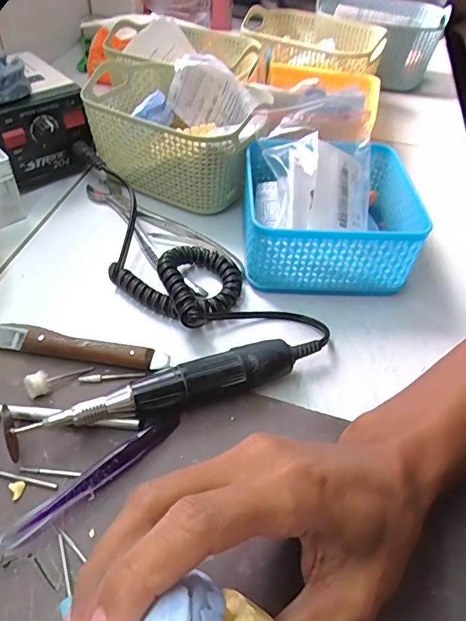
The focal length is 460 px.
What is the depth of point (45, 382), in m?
0.294
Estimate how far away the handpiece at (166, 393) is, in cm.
28.3
